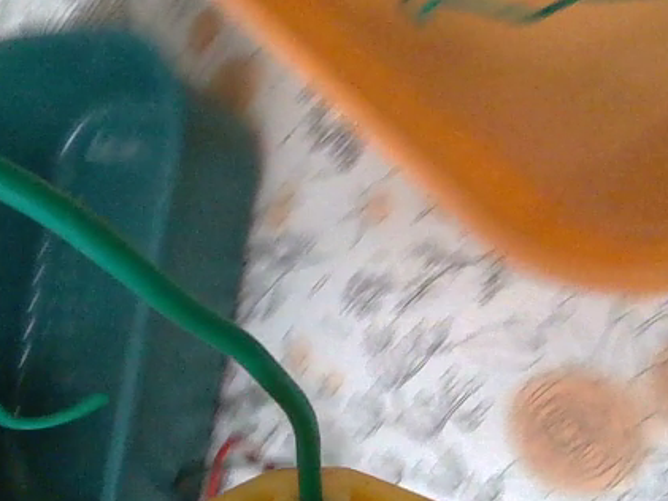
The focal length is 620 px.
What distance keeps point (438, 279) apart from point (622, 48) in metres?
0.095

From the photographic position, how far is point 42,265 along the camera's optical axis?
13.10 inches

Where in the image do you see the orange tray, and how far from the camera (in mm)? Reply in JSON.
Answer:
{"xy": [505, 78], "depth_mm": 218}

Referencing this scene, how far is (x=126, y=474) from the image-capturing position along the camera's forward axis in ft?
0.696

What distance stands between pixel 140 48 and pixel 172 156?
2.00 inches

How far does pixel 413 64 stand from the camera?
0.774 feet

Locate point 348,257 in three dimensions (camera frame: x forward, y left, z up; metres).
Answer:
(0.245, -0.005, -0.003)

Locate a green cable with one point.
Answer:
(110, 259)

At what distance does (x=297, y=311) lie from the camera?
0.255m

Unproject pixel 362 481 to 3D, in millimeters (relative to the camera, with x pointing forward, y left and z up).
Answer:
(84, -4, -32)

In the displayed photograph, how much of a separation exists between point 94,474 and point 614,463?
0.239m

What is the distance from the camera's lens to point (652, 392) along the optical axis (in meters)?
0.187

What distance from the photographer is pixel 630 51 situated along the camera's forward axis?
0.199 metres

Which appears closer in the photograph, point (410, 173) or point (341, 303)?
point (410, 173)

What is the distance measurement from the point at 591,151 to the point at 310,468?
6.33 inches

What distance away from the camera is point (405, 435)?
22.5cm

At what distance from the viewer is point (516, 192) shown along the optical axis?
206 millimetres

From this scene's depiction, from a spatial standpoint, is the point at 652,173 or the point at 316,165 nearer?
the point at 652,173

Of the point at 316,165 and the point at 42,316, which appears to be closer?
the point at 316,165
